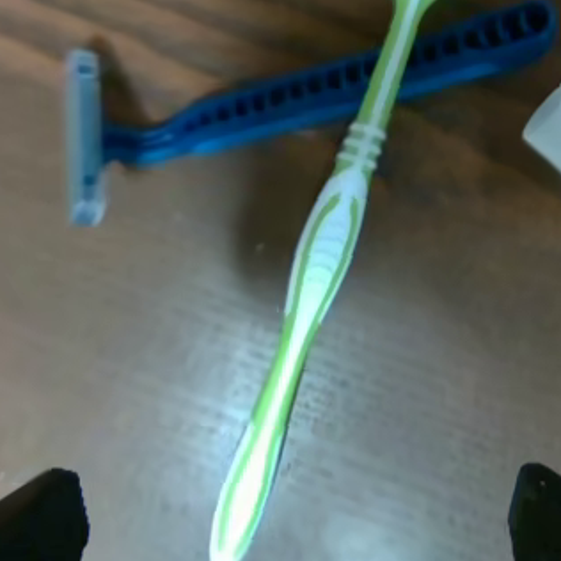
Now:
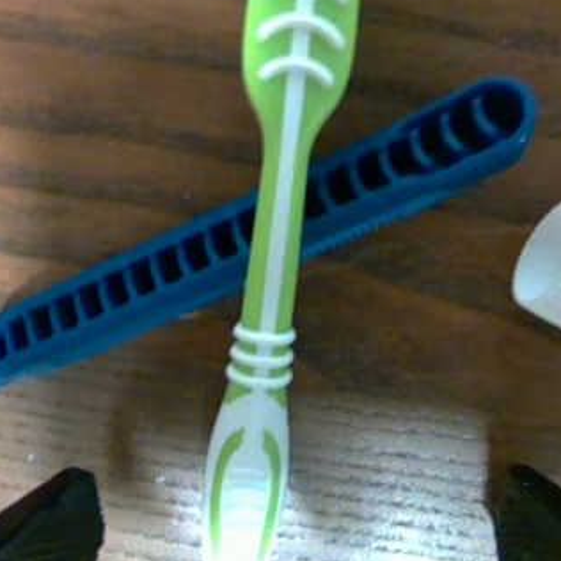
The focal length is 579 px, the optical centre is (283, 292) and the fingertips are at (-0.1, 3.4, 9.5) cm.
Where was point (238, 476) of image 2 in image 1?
[331, 222]
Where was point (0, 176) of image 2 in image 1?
[206, 20]
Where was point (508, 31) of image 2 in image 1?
out of view
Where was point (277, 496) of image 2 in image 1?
[351, 242]
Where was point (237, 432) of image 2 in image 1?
[336, 195]
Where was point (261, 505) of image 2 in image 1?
[341, 242]
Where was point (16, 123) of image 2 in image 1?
out of view
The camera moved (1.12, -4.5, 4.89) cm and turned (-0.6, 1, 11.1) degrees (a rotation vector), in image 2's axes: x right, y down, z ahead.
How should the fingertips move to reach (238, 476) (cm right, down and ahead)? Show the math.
Same point in image 1: (331, 222)
Lens distortion: small
Corrected for the turn = (331, 222) rotated by (0.6, -1, -11.1) degrees = (306, 209)
Shift in y = 209 − 476 = -267 px
Pixels from centre = 209 − 292 = -83 px
Depth = (focal length × move down − pixels from centre × move ahead) / shift = (579 × (-4.5) − (-83) × 4.89) / (-267) = (-2605.5 − (-405.87)) / (-267) = -2199.63 / (-267) = 8.2 cm
Right of the camera = (x − centre x) × depth / focal length = (238 − 283) × 8.2 / 579 = -0.6 cm
Down from the camera = (y − centre y) × depth / focal length = (476 − 292) × 8.2 / 579 = 2.6 cm
Offset = (right, down, depth) − fingertips = (-0.6, 2.6, 8.2) − (-0.1, 3.4, 9.5) = (-0.5, -0.8, -1.3) cm
Between the fingers? maybe
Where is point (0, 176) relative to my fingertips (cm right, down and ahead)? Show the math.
Same point in image 1: (206, 20)
Lens distortion: small
Corrected for the turn = (206, 20) rotated by (0.6, -1, -11.1) degrees = (143, 33)
Shift in x = 143 − 0 = 143 px
Pixels from centre = 143 − 283 = -140 px
Depth = (focal length × move right − pixels from centre × move ahead) / shift = (579 × 1.12 − (-140) × 4.89) / 143 = (648.48 − (-684.6)) / 143 = 1333.08 / 143 = 9.3 cm
Right of the camera = (x − centre x) × depth / focal length = (0 − 283) × 9.3 / 579 = -4.5 cm
Down from the camera = (y − centre y) × depth / focal length = (176 − 292) × 9.3 / 579 = -1.9 cm
Offset = (right, down, depth) − fingertips = (-4.5, -1.9, 9.3) − (-0.1, 3.4, 9.5) = (-4.4, -5.3, -0.2) cm
Between the fingers? no
